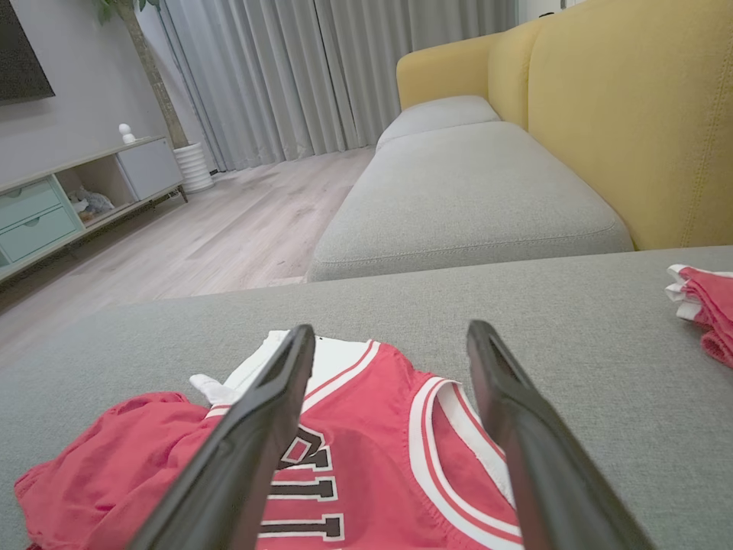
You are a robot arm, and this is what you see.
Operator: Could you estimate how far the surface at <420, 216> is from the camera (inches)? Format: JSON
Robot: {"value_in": 27.5}
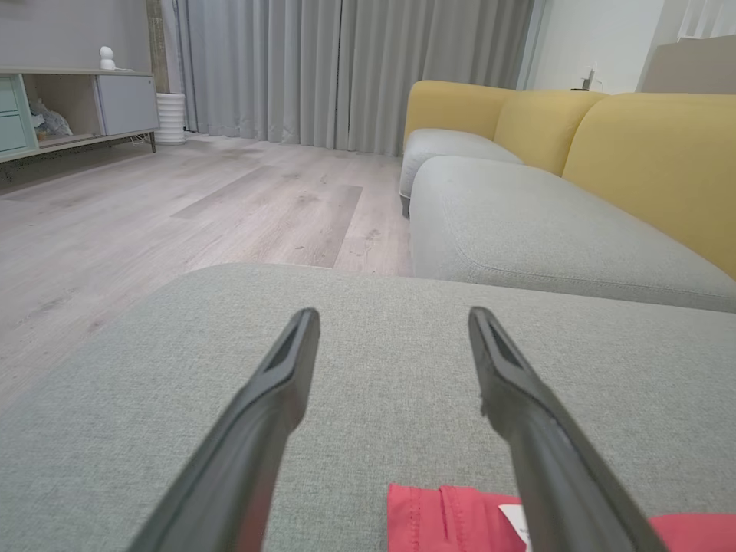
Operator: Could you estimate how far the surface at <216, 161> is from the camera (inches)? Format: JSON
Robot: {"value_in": 103.7}
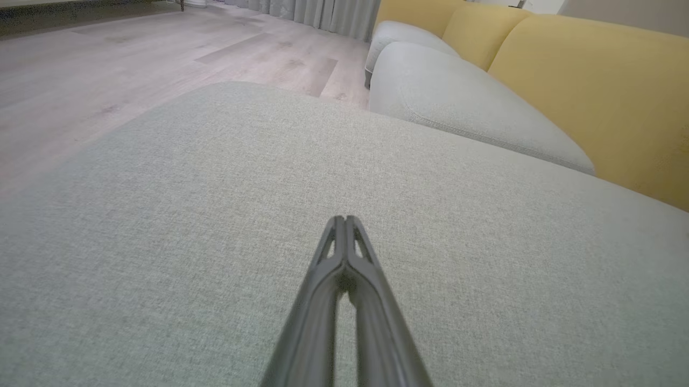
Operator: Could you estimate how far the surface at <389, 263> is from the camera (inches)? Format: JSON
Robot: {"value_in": 7.7}
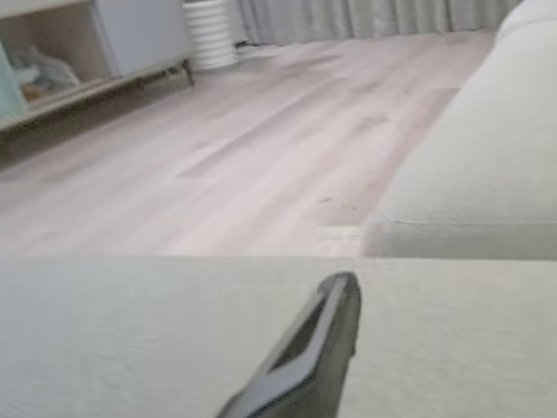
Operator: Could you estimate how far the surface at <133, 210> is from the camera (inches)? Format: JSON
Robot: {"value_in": 71.6}
